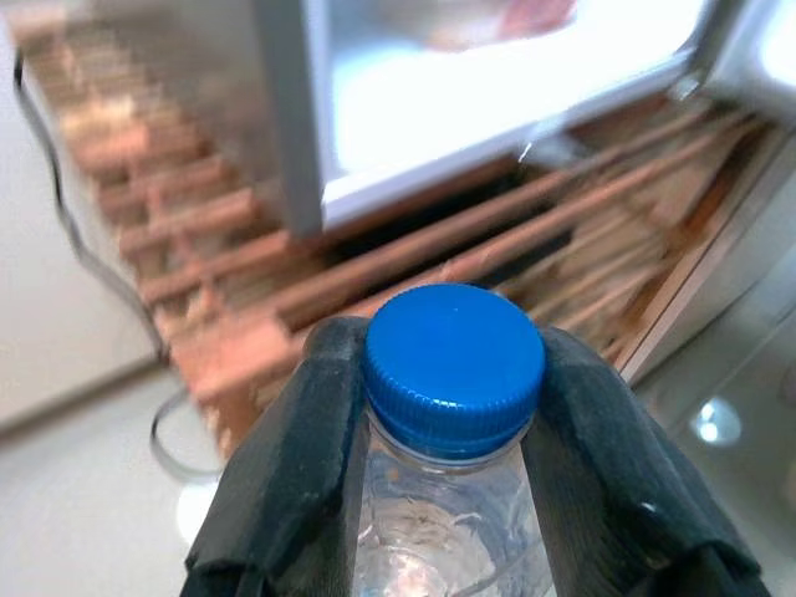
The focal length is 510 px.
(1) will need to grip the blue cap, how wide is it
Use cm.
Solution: 2.7 cm
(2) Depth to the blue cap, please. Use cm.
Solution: 7.8 cm
